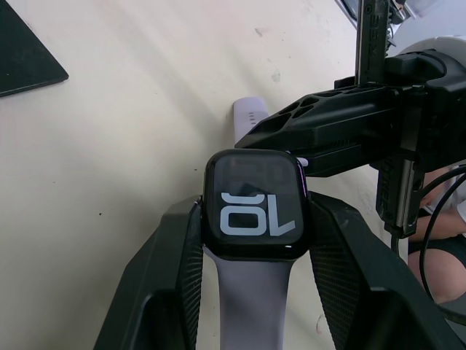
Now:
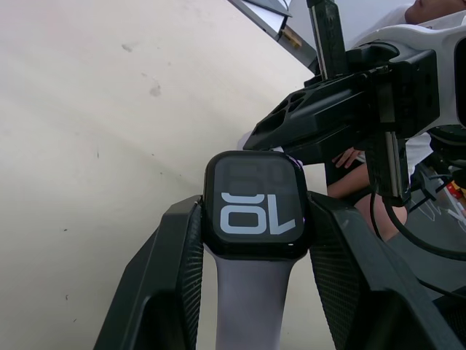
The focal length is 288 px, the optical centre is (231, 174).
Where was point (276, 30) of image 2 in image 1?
hidden
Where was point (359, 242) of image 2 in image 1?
on the gripper
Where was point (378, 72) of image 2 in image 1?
moved
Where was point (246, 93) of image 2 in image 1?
hidden
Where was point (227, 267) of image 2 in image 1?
on the gripper
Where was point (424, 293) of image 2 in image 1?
on the gripper
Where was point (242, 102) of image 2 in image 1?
hidden
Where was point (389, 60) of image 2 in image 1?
moved
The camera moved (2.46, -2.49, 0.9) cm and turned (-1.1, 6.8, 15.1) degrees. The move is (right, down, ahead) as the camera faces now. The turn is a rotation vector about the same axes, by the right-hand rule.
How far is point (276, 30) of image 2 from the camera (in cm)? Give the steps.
Same point in image 1: hidden, so can't triangulate
Depth by eye ≈ 69.9 cm
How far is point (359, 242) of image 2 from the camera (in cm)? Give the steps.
Same point in image 1: it moves with the camera, so can't triangulate
Depth by eye ≈ 6.5 cm
